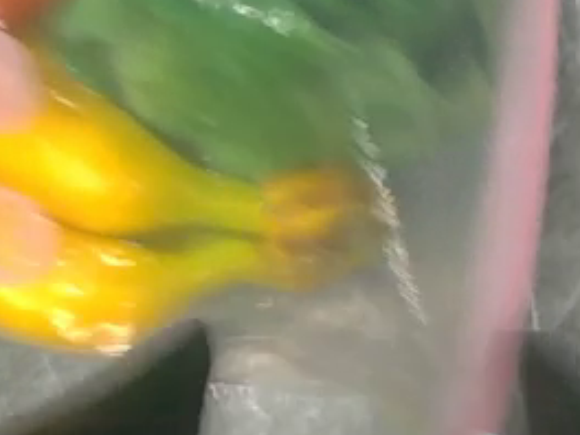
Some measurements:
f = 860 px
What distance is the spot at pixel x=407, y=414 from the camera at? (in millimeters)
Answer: The spot at pixel x=407, y=414 sits about 331 mm away.
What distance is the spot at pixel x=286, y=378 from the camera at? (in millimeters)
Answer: The spot at pixel x=286, y=378 sits about 342 mm away.
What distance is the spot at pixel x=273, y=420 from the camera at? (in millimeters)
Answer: The spot at pixel x=273, y=420 sits about 341 mm away.
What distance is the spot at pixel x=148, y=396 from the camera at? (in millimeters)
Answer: The spot at pixel x=148, y=396 sits about 119 mm away.
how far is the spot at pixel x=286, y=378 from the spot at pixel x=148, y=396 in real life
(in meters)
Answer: They're about 0.227 m apart.
